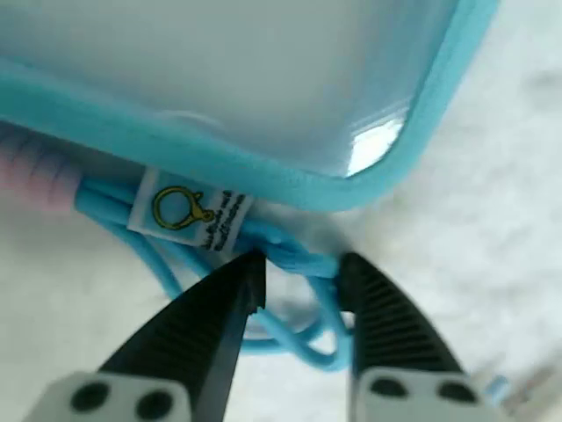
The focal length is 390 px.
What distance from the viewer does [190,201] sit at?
0.112 m

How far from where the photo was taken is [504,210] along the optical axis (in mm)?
117

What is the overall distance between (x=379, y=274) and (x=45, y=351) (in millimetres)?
108

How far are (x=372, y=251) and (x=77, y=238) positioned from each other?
0.088 meters

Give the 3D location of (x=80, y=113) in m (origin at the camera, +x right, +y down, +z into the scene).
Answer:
(-0.046, -0.022, 0.088)

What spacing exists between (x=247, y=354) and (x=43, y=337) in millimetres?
64

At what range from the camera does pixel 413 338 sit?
90 millimetres

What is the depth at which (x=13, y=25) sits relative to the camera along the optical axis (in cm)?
9.7

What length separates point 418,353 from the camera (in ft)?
0.281

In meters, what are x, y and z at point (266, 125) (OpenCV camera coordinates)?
(-0.006, -0.023, 0.107)

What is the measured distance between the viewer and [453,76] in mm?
99

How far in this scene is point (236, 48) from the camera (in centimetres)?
10.0

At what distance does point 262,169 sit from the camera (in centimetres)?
9.3

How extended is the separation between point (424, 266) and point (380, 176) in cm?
3.9

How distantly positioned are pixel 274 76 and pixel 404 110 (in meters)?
0.036

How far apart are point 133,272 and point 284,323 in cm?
4.9

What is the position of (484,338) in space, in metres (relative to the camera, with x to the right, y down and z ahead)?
(0.066, 0.043, 0.134)

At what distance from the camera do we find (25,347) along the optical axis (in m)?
0.126
